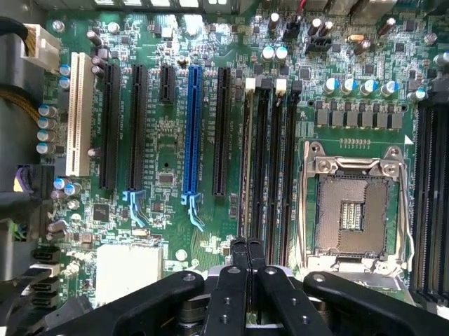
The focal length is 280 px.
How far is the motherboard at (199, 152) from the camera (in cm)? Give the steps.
Physical span ≈ 27.2 cm
Edge pixels: (42, 154), (415, 151)
Span in the image = √((415 − 42)² + (154 − 151)²) = 373 px
Distance from the camera = focal length × physical span ÷ span in the image = 280 × 27.2 ÷ 373 = 20.4 cm
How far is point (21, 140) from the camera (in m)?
0.193
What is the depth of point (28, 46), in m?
0.174
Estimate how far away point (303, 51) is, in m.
0.198
